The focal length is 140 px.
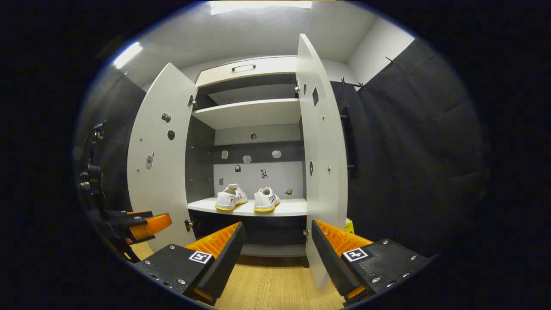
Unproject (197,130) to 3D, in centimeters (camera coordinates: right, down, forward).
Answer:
(-38.3, -15.5, 57.9)

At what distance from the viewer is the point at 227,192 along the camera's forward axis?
500mm

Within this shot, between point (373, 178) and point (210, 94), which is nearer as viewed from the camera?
point (210, 94)

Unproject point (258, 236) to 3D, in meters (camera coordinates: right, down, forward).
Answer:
(-0.082, 0.406, 0.536)

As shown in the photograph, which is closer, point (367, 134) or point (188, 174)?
point (188, 174)

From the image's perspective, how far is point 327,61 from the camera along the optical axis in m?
1.474

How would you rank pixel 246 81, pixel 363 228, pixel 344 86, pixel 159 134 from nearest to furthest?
pixel 159 134
pixel 246 81
pixel 363 228
pixel 344 86

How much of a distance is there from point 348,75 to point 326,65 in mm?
347

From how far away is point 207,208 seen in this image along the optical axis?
18.12 inches

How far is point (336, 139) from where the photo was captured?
184 mm

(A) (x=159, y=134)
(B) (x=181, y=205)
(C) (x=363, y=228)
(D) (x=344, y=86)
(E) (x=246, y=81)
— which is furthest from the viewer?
(D) (x=344, y=86)

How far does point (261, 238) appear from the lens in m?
0.513

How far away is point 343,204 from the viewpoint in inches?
6.57

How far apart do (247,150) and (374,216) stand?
39.93 inches

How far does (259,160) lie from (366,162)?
2.437 ft

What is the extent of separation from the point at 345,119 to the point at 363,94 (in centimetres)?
38.5

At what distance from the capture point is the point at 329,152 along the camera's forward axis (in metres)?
0.210

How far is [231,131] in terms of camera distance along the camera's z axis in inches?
29.80

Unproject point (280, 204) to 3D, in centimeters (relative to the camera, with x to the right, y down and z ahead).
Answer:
(1.5, 22.0, 54.9)

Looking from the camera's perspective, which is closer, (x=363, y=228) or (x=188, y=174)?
(x=188, y=174)

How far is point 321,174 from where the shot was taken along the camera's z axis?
261 millimetres

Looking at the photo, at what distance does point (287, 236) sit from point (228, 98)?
0.872 m

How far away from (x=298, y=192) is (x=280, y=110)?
0.465 metres
